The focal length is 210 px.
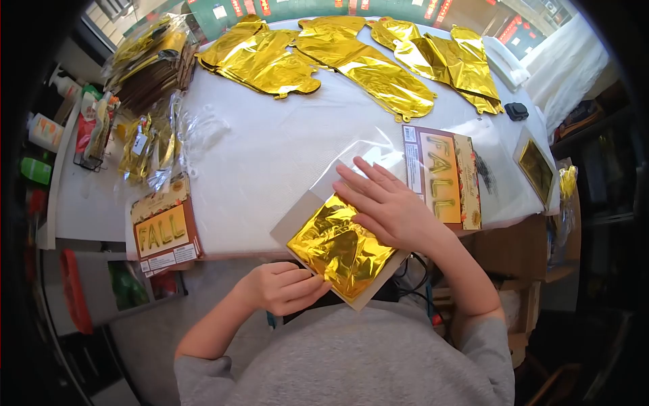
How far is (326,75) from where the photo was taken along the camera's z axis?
35.6cm

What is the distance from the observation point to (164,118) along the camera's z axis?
0.286 m

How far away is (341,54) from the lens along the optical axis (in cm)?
36.1

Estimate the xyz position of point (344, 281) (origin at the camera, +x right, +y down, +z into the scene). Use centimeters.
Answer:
(2.0, 10.3, 31.4)

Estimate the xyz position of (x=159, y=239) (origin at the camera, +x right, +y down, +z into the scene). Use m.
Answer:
(-0.350, 0.047, 0.313)

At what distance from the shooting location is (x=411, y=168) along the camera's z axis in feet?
1.111

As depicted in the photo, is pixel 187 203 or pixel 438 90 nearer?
pixel 187 203

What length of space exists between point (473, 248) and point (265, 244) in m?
0.888

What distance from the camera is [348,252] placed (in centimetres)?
31.9

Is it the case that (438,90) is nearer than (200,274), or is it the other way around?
(438,90)

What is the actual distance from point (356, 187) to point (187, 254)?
32.4 centimetres

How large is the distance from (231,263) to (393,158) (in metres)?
1.026

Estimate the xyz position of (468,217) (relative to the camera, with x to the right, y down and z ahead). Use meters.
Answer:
(0.256, 0.002, 0.328)

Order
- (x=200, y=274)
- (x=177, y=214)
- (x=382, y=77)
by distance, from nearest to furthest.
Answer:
(x=177, y=214) → (x=382, y=77) → (x=200, y=274)

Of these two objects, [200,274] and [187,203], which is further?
[200,274]

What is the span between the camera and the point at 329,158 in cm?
34.1

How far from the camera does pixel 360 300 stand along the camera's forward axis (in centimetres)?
31.4

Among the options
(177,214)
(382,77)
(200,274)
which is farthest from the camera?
(200,274)

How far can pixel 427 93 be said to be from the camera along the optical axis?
35.2cm

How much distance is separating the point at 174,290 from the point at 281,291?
1.008 metres

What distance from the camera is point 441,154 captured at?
1.118ft

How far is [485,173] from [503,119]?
0.676ft

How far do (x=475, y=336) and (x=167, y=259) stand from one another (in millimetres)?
577
